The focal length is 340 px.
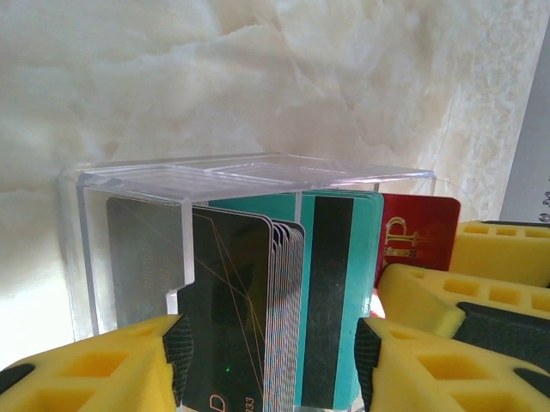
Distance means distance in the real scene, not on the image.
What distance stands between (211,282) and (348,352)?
57 mm

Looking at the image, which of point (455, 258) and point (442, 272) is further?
point (455, 258)

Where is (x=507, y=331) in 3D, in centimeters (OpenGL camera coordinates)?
(6.6, -3.4, -9.2)

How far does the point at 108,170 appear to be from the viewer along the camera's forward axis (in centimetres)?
11.0

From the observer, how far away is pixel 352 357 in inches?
4.74

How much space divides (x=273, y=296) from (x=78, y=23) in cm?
9.6

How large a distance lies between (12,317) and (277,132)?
0.119m

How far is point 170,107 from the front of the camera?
12.0cm

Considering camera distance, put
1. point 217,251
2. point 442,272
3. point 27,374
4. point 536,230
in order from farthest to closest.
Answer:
point 536,230, point 442,272, point 217,251, point 27,374

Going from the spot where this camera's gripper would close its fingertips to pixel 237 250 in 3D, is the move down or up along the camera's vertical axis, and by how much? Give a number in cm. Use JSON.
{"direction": "up", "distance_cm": 2.3}

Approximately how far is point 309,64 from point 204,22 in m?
0.059

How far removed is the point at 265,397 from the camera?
0.341 feet

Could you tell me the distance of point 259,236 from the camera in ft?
0.304

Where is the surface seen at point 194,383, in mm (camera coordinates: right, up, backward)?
(-25, -58, -111)

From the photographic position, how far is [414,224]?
13.0 centimetres

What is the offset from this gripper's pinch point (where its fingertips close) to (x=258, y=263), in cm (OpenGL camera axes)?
(-0.4, 1.9, -0.1)

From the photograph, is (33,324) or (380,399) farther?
(33,324)

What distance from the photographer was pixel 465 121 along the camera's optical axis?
316mm

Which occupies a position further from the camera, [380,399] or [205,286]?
[205,286]

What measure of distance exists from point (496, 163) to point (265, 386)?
0.438 m

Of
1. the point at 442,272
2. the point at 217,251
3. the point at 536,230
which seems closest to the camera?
the point at 217,251

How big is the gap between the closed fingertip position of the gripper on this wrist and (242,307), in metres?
0.011

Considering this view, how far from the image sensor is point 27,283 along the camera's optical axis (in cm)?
10.1

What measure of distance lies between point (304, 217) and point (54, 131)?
79 millimetres

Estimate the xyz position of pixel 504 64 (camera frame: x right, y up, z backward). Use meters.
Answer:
(0.251, 0.154, -0.357)

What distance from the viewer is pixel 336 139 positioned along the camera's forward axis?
188mm

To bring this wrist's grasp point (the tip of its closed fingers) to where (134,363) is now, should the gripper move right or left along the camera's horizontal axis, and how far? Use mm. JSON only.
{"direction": "left", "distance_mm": 27}
